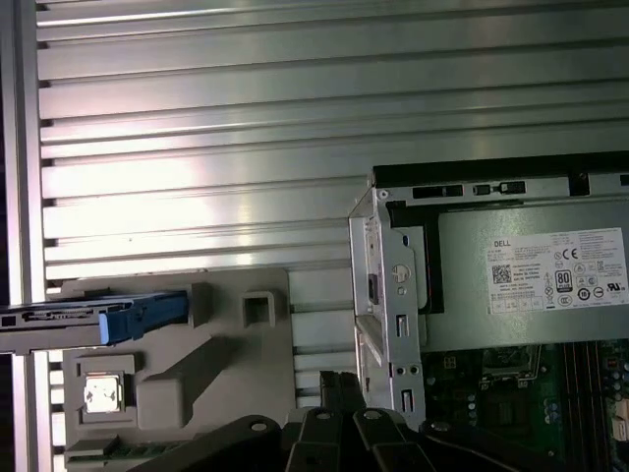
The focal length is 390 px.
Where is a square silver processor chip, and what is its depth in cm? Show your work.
Position in the image: (103, 392)
Endpoints: (84, 393), (121, 393)
Apparent span = 121 - 84 = 37 px
Real span ~ 3.4 cm
Depth = focal length * real span / apparent span = 390 * 3.4 / 37 = 35.8 cm
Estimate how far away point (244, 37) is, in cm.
38.6
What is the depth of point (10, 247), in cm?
37.7
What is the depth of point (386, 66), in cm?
38.3
